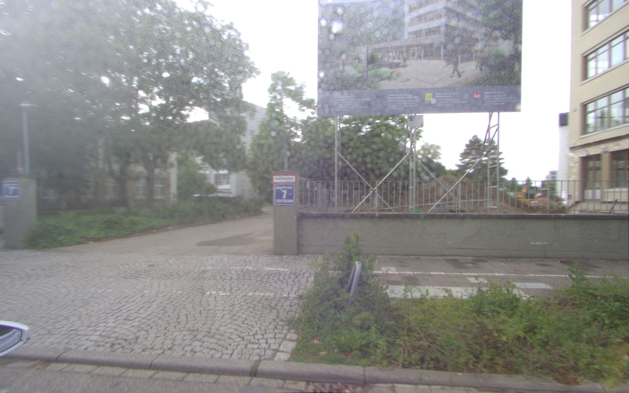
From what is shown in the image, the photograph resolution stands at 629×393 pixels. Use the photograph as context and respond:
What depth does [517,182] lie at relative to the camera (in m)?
7.40

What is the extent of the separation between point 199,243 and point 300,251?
12.0ft

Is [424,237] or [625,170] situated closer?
[424,237]

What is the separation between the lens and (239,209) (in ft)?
73.4

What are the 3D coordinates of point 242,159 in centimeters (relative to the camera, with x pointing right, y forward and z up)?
(-477, 2134, 277)

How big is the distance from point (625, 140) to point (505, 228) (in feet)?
75.1

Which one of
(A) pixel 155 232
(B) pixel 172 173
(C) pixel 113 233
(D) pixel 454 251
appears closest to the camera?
(D) pixel 454 251

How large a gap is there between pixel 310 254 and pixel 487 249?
412cm

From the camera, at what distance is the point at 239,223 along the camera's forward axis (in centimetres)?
1691

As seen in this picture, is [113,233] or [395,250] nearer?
[395,250]

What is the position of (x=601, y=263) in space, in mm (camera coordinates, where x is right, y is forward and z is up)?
(6112, 6863, -1256)

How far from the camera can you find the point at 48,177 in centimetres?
1718

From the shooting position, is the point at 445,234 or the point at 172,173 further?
the point at 172,173

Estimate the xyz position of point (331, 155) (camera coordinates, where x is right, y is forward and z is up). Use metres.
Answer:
(2.05, 39.59, 5.54)

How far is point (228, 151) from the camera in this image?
67.8 ft

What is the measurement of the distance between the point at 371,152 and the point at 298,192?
2518 centimetres

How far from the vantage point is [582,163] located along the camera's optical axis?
1030 inches

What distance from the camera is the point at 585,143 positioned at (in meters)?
25.6

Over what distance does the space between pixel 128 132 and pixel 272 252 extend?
1073cm

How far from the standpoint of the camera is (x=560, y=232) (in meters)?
7.22

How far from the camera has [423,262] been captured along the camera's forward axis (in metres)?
7.09

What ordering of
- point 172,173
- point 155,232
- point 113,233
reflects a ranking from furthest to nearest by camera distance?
point 172,173
point 155,232
point 113,233

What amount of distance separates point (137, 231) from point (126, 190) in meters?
19.3
